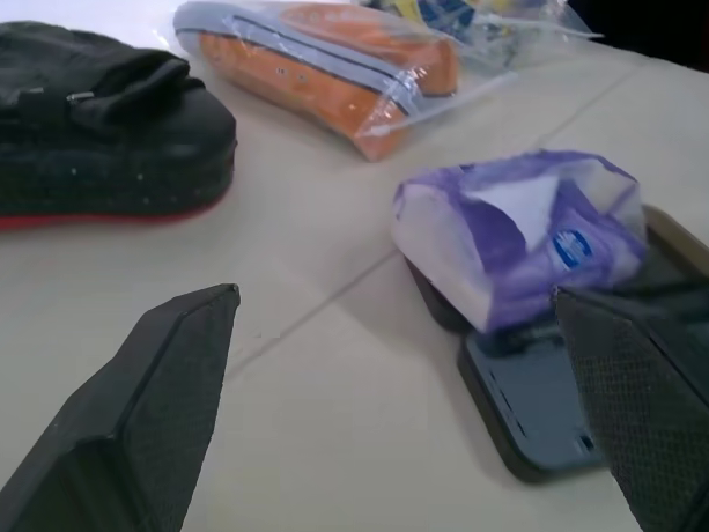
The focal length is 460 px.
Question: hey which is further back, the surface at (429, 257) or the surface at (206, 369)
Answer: the surface at (429, 257)

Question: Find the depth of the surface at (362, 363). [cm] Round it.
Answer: 24 cm

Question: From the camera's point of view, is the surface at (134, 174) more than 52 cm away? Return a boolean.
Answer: false

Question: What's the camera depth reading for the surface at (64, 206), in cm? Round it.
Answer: 28 cm

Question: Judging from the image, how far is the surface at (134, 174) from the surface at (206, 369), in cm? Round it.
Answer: 24 cm

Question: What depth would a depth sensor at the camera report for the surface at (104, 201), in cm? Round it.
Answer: 29 cm

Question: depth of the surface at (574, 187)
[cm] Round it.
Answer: 26 cm

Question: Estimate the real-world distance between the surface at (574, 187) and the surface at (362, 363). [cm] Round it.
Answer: 16 cm

